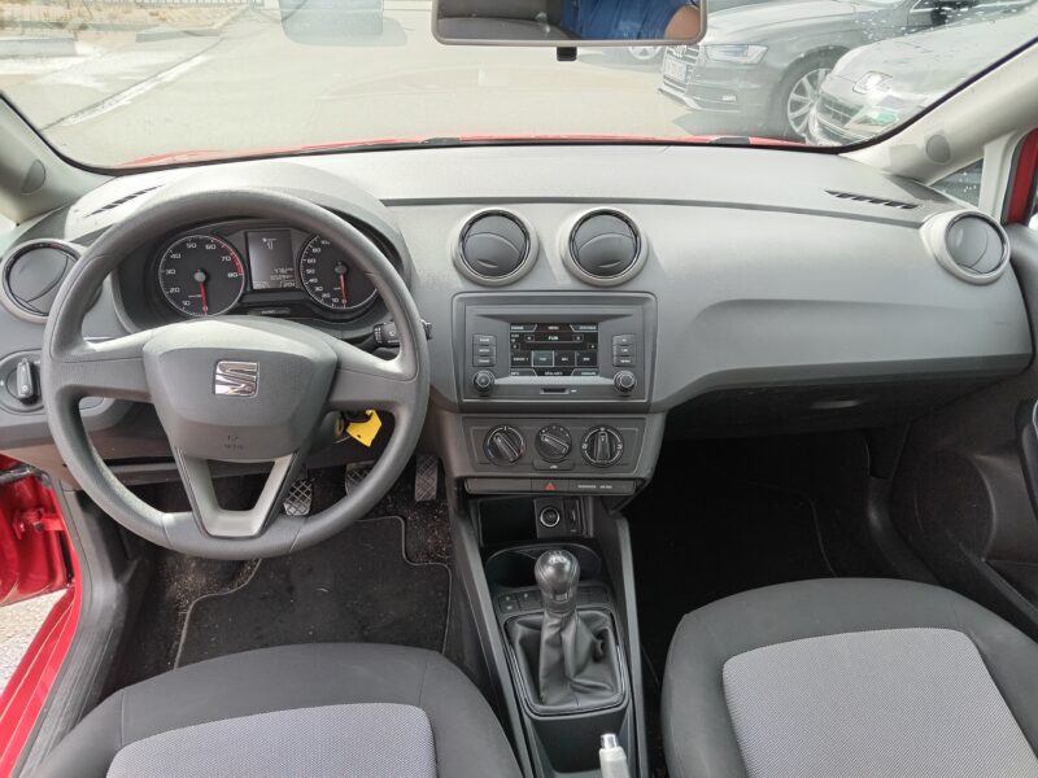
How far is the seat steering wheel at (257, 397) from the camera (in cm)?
76.8
